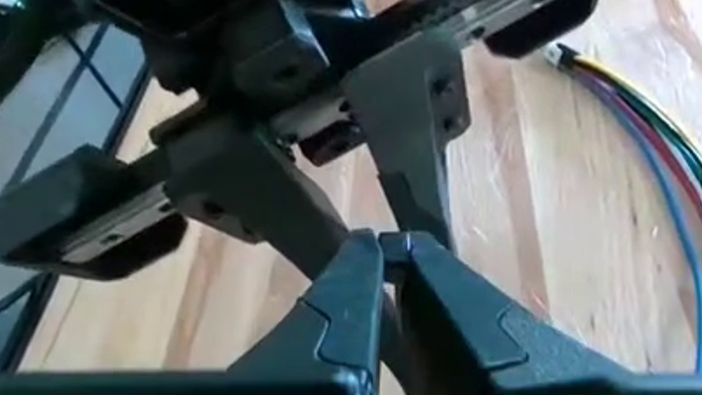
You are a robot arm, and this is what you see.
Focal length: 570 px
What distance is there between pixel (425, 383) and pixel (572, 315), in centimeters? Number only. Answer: 14.6
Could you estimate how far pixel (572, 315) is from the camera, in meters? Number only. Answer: 0.209
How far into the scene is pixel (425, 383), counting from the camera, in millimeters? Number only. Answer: 82
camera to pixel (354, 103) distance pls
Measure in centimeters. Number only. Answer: 13.2
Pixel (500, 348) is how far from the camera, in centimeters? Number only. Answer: 6.4
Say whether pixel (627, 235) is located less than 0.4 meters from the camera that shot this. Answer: yes
